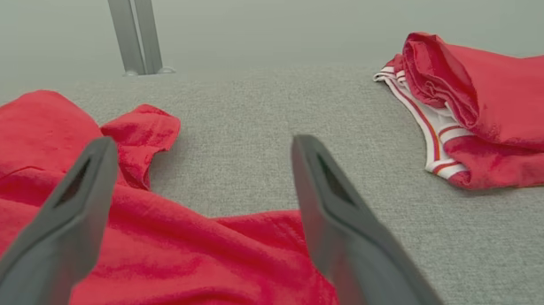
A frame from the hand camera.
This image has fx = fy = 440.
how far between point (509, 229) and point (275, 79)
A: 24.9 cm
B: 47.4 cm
A

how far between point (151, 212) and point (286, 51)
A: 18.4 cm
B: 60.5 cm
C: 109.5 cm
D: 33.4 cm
B

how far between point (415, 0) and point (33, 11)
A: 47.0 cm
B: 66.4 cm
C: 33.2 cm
B

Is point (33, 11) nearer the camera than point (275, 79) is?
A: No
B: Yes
A

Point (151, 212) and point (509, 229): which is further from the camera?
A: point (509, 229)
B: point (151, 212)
A

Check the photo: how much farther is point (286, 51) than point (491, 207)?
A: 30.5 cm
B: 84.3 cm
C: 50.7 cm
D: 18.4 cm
C

